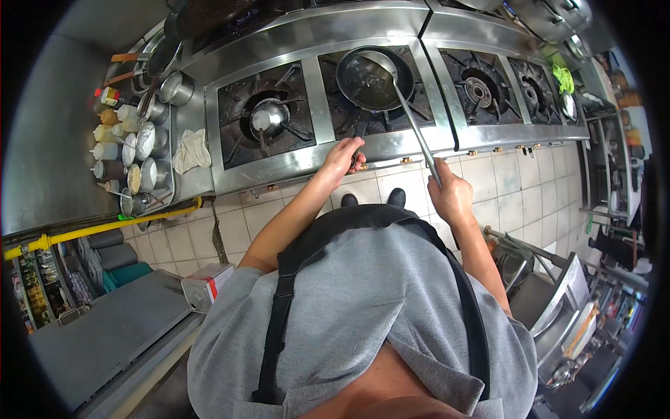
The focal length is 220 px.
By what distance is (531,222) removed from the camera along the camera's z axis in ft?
3.840

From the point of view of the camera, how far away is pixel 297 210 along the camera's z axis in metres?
0.411

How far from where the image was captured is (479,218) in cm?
125.8

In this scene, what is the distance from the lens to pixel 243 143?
591 millimetres

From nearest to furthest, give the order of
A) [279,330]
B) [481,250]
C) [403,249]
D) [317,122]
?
[279,330] < [403,249] < [481,250] < [317,122]

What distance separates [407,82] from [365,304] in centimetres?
56.4

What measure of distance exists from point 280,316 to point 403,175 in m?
1.267

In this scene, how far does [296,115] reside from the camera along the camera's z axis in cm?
57.5

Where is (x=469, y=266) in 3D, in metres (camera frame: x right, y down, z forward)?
(0.268, 0.112, 0.341)

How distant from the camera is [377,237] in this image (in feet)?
0.921

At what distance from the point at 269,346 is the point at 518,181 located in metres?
1.877

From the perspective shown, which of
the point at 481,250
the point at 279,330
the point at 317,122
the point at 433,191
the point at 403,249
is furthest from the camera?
the point at 317,122

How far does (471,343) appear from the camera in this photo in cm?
13.5

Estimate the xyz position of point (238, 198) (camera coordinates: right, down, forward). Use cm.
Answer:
(-63.9, -7.0, 139.8)

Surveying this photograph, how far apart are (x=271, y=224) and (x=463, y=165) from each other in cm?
133.2

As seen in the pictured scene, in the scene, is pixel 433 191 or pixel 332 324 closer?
pixel 332 324

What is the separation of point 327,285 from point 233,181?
522 millimetres

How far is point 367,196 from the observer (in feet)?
4.241

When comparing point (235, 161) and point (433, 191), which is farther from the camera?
point (235, 161)

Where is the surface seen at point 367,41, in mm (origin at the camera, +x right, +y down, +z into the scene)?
(119, -539, 532)

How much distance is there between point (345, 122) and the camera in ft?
1.834

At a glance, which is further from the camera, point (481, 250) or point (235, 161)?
point (235, 161)

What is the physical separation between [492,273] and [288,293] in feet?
1.203
